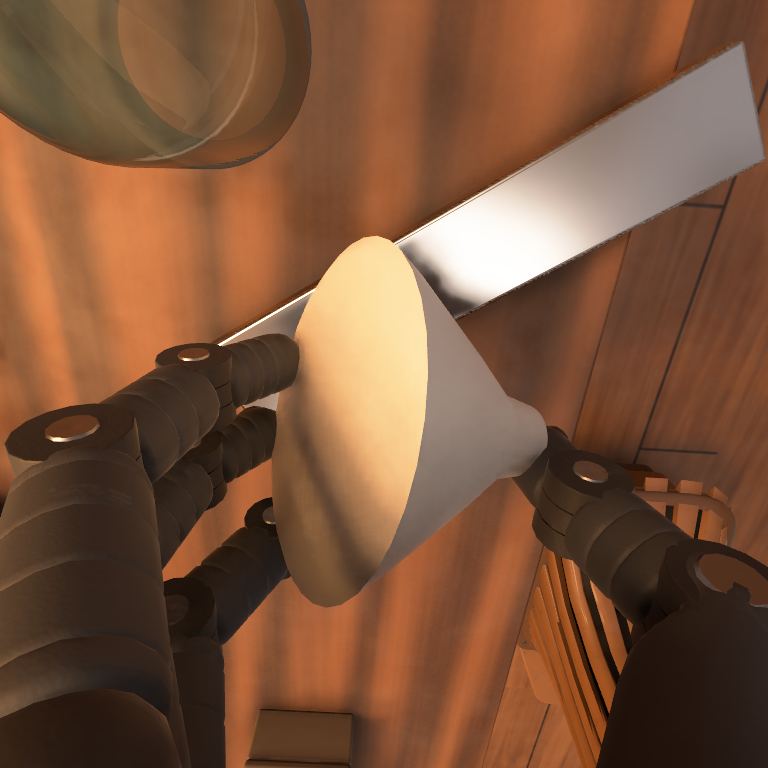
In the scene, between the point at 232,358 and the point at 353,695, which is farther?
the point at 353,695

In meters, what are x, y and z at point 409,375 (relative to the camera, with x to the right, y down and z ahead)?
(0.004, -0.001, 0.070)

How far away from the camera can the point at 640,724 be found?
0.200ft

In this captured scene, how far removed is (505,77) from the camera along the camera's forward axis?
0.477 feet

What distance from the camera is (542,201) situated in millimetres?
149

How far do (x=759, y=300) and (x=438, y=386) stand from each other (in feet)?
3.663

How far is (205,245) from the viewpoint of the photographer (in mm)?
168

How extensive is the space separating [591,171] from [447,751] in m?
0.350

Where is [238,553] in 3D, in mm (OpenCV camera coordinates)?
(-35, 41, 110)

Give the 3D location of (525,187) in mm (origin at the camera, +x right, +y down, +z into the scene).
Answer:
(46, -64, 148)

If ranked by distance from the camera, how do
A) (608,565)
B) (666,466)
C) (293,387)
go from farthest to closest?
(666,466) → (293,387) → (608,565)

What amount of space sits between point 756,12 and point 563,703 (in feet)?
3.836

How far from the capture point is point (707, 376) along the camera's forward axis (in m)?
0.968

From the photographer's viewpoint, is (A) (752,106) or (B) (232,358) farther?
(A) (752,106)

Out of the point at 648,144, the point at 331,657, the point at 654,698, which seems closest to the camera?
the point at 654,698

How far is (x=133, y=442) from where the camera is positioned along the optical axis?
0.244 ft

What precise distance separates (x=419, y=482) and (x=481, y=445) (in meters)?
0.023

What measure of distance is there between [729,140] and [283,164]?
14.2 cm

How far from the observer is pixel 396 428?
0.229 feet

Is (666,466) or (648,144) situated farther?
(666,466)

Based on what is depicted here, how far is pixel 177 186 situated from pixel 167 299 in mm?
42

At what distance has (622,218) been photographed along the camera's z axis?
0.151m

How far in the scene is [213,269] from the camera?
0.172 meters
